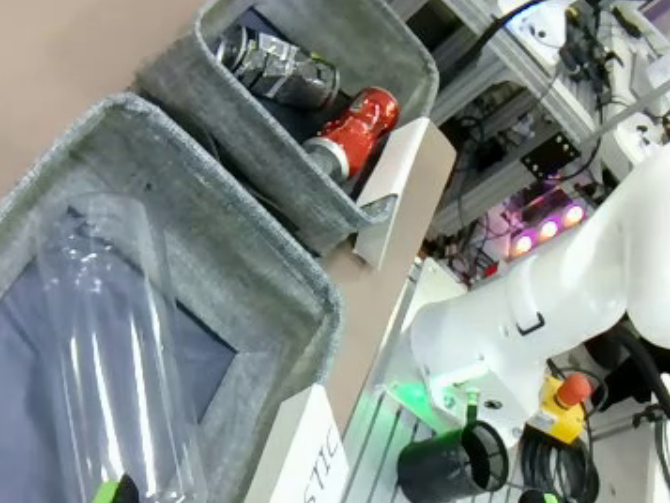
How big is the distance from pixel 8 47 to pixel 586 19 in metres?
0.985

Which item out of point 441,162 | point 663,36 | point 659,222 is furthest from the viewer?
point 663,36

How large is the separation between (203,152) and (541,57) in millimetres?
747

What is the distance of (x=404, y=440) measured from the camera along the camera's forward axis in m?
0.701

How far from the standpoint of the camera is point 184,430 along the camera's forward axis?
1.335 ft

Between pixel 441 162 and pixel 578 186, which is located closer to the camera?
pixel 441 162

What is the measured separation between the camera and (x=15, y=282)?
1.247 ft

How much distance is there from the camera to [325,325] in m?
0.421

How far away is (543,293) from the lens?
61.5 cm

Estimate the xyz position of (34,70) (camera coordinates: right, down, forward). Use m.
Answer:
(-0.227, -0.146, 0.481)

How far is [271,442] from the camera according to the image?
390 millimetres

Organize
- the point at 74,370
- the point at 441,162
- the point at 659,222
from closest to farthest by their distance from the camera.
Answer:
the point at 74,370
the point at 659,222
the point at 441,162

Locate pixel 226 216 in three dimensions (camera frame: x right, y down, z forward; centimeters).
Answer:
(-6.3, -2.1, 39.5)

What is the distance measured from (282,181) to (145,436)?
182 millimetres

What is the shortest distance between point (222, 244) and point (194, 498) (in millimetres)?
157

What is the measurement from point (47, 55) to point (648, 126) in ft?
3.313

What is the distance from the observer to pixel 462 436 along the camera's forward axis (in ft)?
2.116

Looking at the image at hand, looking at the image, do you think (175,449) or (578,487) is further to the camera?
(578,487)

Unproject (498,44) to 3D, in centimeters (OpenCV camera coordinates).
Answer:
(23.7, -30.1, 93.8)

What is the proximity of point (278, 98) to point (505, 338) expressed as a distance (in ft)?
1.015

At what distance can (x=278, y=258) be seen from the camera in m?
0.399

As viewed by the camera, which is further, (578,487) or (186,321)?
(578,487)

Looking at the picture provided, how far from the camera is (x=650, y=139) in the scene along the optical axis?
111.8cm
